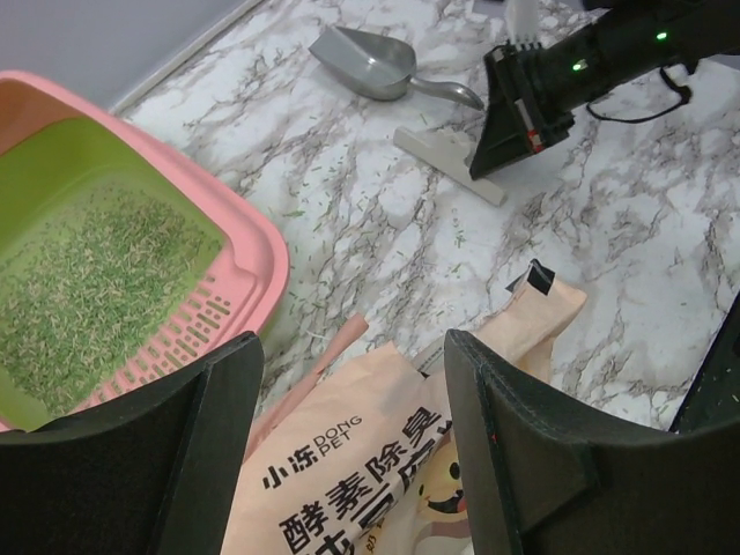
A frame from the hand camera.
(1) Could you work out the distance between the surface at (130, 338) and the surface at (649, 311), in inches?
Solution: 19.9 inches
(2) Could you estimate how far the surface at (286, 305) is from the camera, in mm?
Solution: Depth: 457 millimetres.
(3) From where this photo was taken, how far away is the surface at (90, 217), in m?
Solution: It's 0.515 metres away.
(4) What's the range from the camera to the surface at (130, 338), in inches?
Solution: Its depth is about 17.6 inches.
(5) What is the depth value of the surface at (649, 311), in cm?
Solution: The camera is 43.0 centimetres from the surface at (649, 311).
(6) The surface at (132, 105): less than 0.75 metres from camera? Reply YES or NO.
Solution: YES
